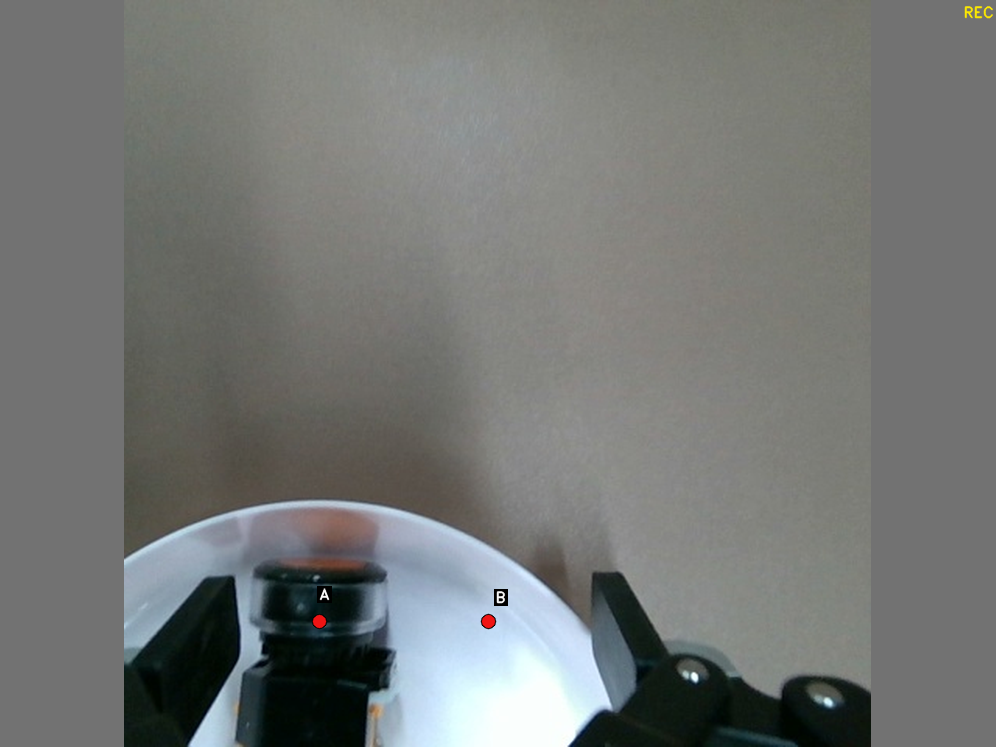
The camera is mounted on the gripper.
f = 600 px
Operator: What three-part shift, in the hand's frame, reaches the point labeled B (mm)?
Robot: right 21 mm, down 7 mm, back 2 mm
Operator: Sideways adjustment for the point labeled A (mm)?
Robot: left 22 mm
